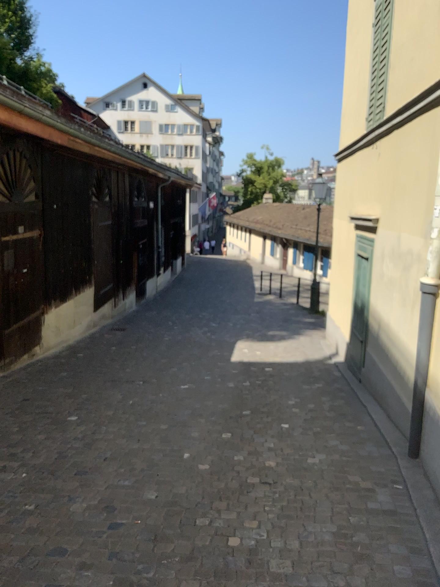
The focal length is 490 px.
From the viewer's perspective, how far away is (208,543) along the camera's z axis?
2684mm

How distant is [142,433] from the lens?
448 centimetres

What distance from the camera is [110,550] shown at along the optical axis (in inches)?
102

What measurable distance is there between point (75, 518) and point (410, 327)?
114 inches

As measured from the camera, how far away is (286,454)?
398 centimetres

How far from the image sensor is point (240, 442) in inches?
168

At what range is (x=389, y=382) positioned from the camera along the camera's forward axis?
183 inches

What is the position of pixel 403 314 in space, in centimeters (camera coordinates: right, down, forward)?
(160, 20, 432)

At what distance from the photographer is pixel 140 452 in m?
4.04

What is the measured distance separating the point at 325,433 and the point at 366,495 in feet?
4.07

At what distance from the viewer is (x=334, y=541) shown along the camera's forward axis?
8.82 feet

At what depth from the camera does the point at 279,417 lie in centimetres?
495

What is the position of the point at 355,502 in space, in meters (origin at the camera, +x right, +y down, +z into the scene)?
(0.85, 1.34, 3.14)

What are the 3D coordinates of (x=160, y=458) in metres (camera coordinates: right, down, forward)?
(-0.48, 1.32, 3.90)

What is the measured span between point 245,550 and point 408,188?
11.0ft
